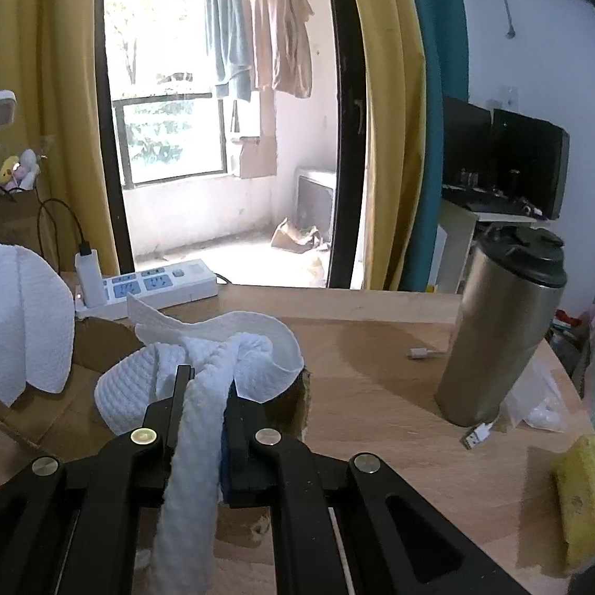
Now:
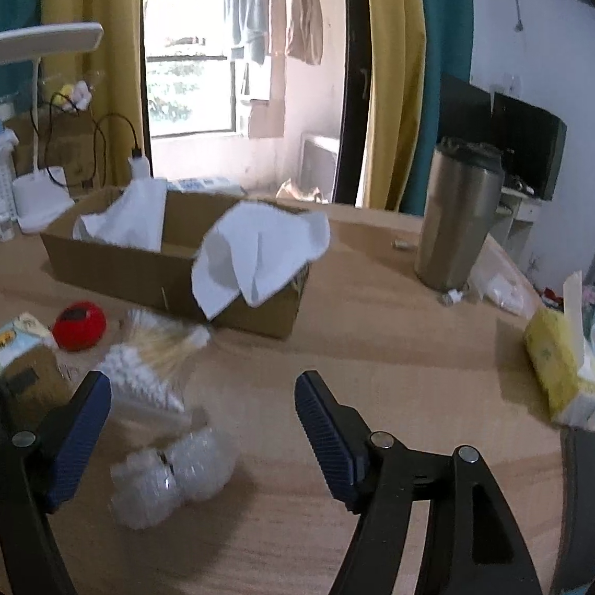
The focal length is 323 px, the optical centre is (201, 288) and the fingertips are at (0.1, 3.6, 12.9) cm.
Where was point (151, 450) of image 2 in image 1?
out of view
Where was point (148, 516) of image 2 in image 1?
out of view
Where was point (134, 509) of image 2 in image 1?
out of view
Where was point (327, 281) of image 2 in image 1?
[320, 437]
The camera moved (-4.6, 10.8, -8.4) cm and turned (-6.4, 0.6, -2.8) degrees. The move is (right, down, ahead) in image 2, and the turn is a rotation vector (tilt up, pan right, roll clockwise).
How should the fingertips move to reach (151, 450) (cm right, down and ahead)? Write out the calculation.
In image 1: out of view, so can't triangulate
Depth ~ 15.2 cm
Right of the camera ~ -2.6 cm
Down from the camera ~ 8.4 cm
From the fingertips = (right, down, depth) - fingertips = (-2.6, 8.4, 15.2) - (0.1, 3.6, 12.9) = (-2.7, 4.8, 2.3) cm
If I closed now, would that point be between the fingertips? no
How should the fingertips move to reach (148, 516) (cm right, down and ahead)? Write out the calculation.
In image 1: out of view, so can't triangulate
Depth ~ 12.2 cm
Right of the camera ~ -2.5 cm
Down from the camera ~ 10.7 cm
From the fingertips = (right, down, depth) - fingertips = (-2.5, 10.7, 12.2) - (0.1, 3.6, 12.9) = (-2.6, 7.1, -0.7) cm
If I closed now, would that point be between the fingertips? no
